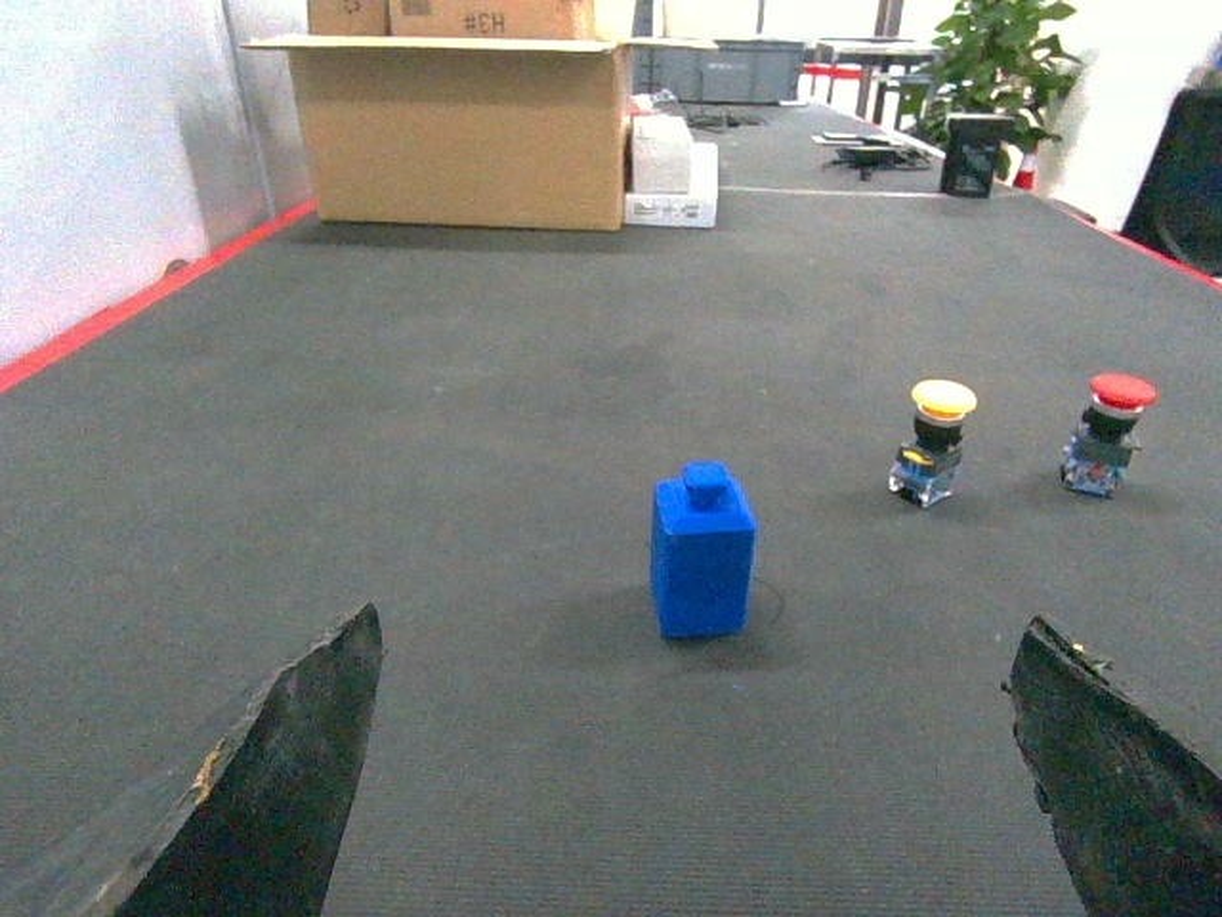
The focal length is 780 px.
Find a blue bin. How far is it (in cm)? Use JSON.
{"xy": [701, 514], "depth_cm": 38.1}
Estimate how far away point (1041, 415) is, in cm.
64.5
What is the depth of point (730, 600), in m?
0.40
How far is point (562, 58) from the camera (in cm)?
101.2
